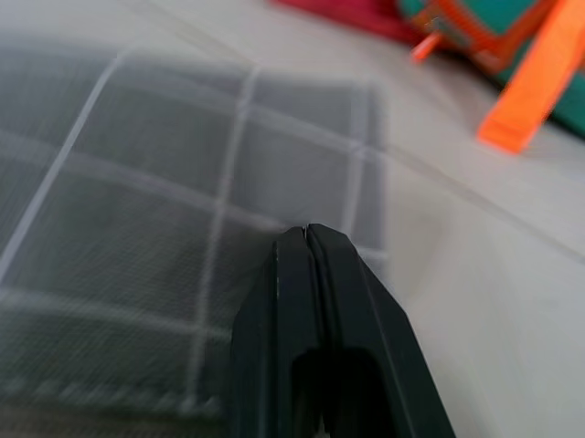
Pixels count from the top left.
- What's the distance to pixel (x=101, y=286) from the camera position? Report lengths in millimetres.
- 75 millimetres
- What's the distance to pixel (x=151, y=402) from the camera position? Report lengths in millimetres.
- 65 millimetres
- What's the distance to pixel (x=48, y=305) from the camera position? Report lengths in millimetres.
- 70 millimetres
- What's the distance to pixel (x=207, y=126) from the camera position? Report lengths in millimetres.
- 109 millimetres
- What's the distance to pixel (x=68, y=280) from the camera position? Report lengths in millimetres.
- 73 millimetres
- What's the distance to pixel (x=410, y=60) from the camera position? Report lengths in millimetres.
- 280 millimetres
